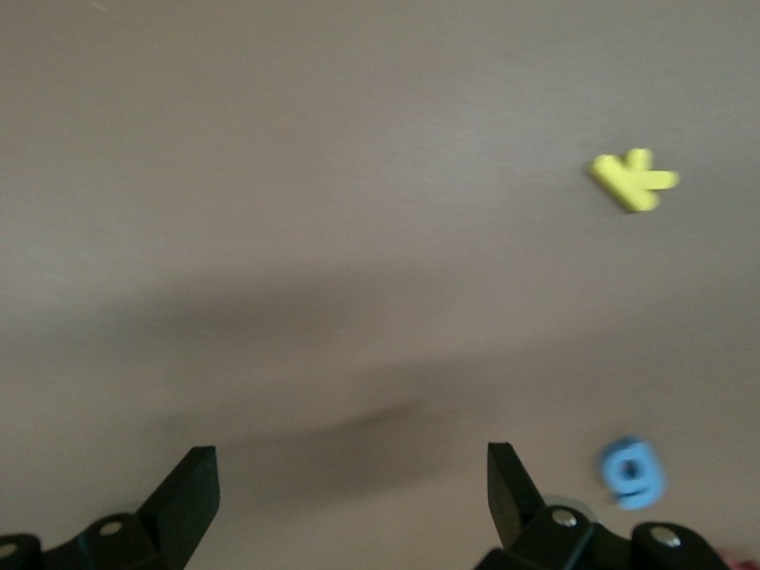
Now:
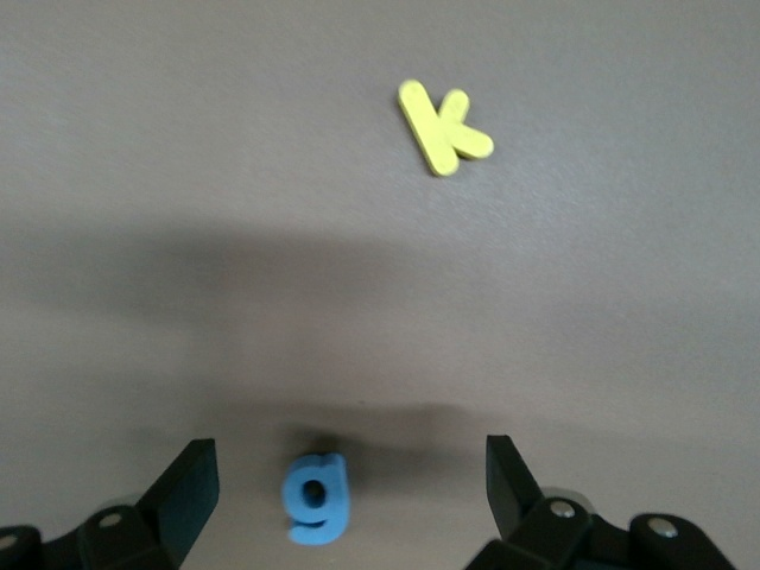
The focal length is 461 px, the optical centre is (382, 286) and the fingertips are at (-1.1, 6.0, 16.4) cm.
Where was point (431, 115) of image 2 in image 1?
[622, 173]
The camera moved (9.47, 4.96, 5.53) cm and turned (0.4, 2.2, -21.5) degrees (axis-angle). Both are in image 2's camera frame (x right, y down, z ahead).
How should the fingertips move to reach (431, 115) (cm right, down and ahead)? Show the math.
In image 1: (622, 173)
Lens distortion: small
Without the rotation = (622, 173) rotated by (-0.4, -2.2, 21.5) degrees = (623, 269)
Shift in x = 623 - 431 = 192 px
Pixels from centre = 623 - 382 = 241 px
Depth = (focal length * move right - pixels from centre * move ahead) / shift = (461 * 9.47 - 241 * 5.53) / 192 = (4365.67 - 1332.73) / 192 = 3032.94 / 192 = 15.8 cm
Right of the camera = (x - centre x) * depth / focal length = (431 - 382) * 15.8 / 461 = 1.7 cm
Down from the camera = (y - centre y) * depth / focal length = (115 - 286) * 15.8 / 461 = -5.9 cm
Offset = (right, down, depth) - fingertips = (1.7, -5.9, 15.8) - (-1.1, 6.0, 16.4) = (2.8, -11.9, -0.6) cm
Is that point where the fingertips would close? no
